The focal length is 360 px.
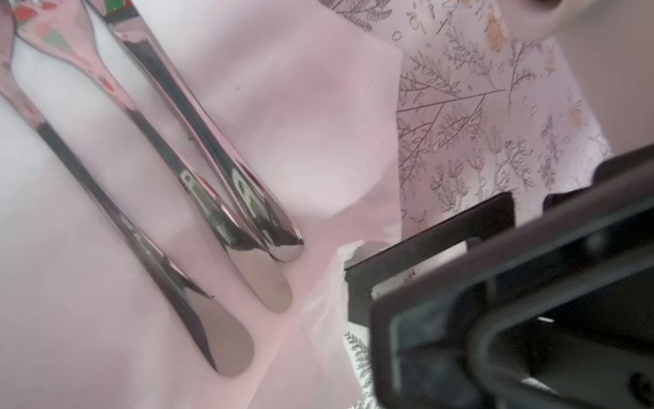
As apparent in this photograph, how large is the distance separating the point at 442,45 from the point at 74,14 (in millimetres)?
183

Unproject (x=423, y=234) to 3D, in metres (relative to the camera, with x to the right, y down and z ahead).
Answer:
(0.036, 0.011, 0.138)

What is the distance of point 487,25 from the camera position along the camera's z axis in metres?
0.246

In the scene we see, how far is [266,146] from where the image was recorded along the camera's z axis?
0.151 m

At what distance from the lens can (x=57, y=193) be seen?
0.110 meters

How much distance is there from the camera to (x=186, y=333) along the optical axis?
0.406 feet

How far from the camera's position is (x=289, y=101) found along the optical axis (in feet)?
0.524

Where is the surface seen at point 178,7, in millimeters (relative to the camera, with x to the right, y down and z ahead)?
(-56, -69, 139)

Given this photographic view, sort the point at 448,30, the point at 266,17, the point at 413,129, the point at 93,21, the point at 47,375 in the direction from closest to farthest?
1. the point at 47,375
2. the point at 93,21
3. the point at 266,17
4. the point at 413,129
5. the point at 448,30

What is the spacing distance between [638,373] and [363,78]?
0.489ft

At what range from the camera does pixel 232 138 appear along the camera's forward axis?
143 mm

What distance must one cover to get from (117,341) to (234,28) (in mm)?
119

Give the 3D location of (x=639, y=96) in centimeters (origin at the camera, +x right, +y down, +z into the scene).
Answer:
(8.6, -2.7, 10.5)

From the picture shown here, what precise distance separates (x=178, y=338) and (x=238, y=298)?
0.025 meters

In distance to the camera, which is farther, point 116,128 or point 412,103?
point 412,103

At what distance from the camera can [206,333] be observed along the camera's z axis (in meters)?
0.127

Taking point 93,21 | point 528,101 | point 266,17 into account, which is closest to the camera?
point 93,21

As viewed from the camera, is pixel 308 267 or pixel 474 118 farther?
pixel 474 118

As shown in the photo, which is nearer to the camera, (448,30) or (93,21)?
(93,21)

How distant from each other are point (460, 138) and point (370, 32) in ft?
0.256

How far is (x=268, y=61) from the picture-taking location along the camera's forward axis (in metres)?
0.157

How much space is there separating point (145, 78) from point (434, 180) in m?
0.149

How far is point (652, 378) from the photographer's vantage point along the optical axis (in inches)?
3.50
